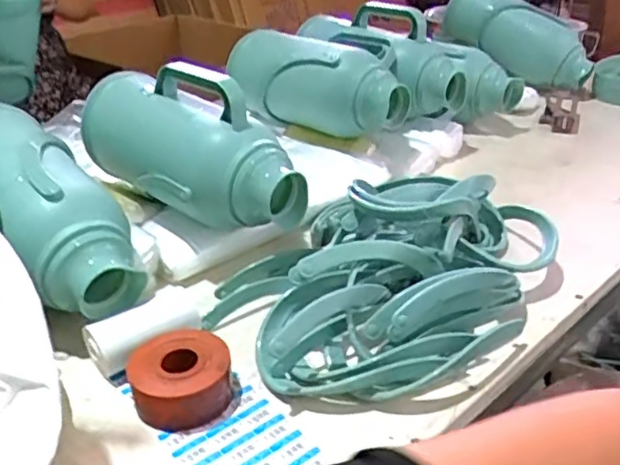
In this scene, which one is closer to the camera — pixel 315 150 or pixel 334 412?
pixel 334 412

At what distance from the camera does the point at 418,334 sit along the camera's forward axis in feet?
2.06

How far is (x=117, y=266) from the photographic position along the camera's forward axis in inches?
26.53

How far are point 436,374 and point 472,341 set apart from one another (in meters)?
0.06

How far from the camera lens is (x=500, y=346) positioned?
2.234 feet

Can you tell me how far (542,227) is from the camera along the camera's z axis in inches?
33.86

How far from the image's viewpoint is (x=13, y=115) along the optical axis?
830 millimetres

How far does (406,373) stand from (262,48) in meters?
0.70

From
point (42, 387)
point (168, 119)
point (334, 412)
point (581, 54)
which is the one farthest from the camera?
point (581, 54)

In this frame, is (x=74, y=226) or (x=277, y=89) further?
(x=277, y=89)

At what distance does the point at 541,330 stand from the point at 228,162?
0.42 meters

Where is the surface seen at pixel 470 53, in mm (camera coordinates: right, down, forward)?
(303, -337, 1191)

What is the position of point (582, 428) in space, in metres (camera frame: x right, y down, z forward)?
(0.133, 0.096, 0.309)

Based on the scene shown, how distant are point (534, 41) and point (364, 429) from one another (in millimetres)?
1020

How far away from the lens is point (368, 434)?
595 millimetres

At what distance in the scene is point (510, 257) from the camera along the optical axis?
94.5 centimetres

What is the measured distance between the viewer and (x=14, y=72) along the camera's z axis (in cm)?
122.9

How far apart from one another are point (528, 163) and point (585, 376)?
44.1 cm

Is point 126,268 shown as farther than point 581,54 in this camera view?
No

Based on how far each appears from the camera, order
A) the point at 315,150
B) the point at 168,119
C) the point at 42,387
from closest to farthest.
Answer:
the point at 42,387 → the point at 168,119 → the point at 315,150

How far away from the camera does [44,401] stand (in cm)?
40.1

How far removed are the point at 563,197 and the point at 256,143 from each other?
70.2 centimetres

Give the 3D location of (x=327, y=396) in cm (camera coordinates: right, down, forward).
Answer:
(1.8, 16.2, 62.5)
